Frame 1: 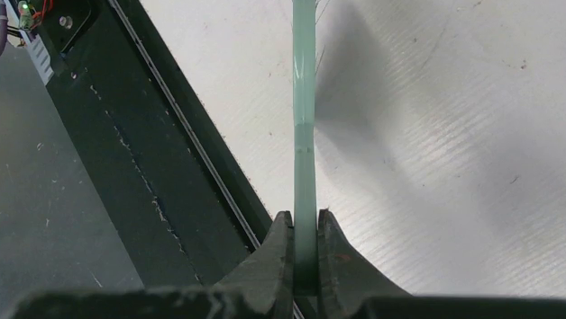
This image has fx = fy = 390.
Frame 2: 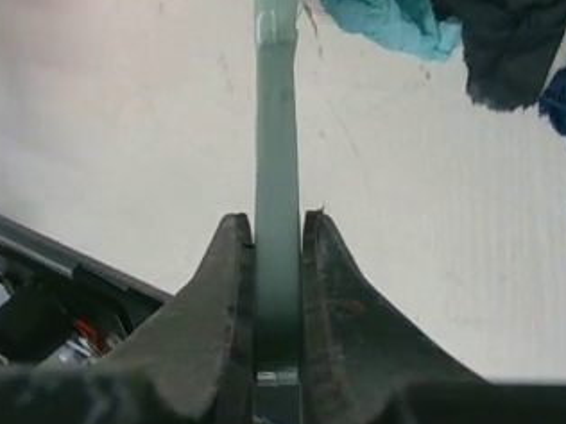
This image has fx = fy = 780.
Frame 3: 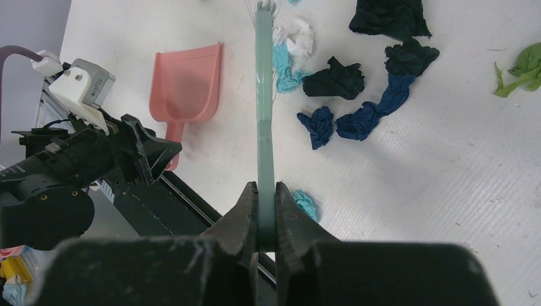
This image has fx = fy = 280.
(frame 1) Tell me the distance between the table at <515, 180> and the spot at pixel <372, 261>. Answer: 11.4 cm
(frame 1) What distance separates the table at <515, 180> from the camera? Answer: 24.0 cm
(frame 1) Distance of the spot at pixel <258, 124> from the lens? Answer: 33.2 cm
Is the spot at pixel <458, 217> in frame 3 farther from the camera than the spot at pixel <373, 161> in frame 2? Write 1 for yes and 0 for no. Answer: 0
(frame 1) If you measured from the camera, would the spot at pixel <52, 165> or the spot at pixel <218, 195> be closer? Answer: the spot at pixel <218, 195>
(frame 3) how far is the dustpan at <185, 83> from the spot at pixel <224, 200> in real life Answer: 21.0 cm
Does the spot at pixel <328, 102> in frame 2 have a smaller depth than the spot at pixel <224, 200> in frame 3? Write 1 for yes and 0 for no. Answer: 1
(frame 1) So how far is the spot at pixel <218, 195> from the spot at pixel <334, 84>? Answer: 14.6 cm
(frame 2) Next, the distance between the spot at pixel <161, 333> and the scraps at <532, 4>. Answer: 19.1 cm
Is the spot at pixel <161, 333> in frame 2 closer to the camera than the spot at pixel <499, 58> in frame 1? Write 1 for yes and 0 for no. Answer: 1
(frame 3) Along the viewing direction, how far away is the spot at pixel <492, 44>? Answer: 26.2 cm
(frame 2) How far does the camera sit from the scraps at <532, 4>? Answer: 23.6 cm
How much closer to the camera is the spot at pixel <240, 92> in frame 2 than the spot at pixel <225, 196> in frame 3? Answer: 5.7 cm
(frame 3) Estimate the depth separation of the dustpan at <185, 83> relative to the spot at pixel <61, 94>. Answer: 18.7 cm
